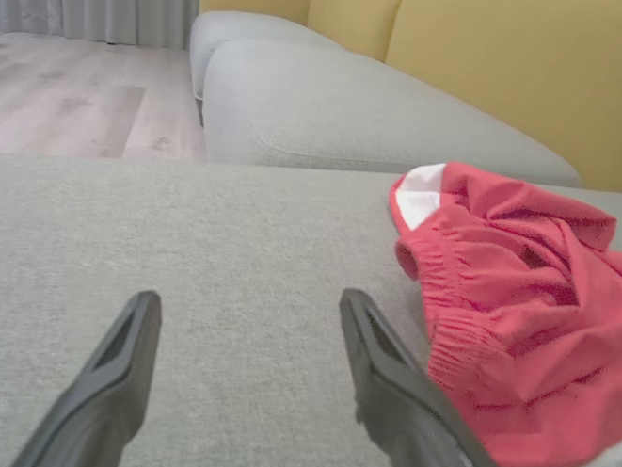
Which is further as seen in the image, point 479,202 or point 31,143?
point 31,143

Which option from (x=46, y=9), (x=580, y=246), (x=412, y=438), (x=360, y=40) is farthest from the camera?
(x=46, y=9)

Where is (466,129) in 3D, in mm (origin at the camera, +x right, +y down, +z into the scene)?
(250, -168, 805)

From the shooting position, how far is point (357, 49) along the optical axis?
193.2 centimetres

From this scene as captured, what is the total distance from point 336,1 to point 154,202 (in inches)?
85.91

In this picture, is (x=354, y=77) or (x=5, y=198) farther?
(x=354, y=77)

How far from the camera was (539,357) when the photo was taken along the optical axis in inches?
7.65

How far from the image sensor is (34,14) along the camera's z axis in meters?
3.081

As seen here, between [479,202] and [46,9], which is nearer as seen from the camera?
[479,202]

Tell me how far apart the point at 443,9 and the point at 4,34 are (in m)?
3.026

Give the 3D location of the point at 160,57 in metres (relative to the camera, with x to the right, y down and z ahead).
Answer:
(-0.980, -1.143, 2.969)

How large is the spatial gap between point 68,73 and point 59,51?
0.607 metres

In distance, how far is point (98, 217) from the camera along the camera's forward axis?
0.291m

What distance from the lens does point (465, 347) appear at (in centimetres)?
17.9

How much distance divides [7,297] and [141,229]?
94 millimetres

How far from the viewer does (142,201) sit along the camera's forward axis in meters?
0.323

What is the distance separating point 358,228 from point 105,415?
0.912 feet

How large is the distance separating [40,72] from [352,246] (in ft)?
8.161

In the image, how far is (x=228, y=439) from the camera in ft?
0.561

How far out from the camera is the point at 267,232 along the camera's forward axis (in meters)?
0.310

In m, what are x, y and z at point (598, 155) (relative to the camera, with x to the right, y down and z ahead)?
(0.474, -0.127, 0.838)

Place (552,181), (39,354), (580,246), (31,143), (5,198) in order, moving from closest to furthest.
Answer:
(39,354) < (580,246) < (5,198) < (552,181) < (31,143)

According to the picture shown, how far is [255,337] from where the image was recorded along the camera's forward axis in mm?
219
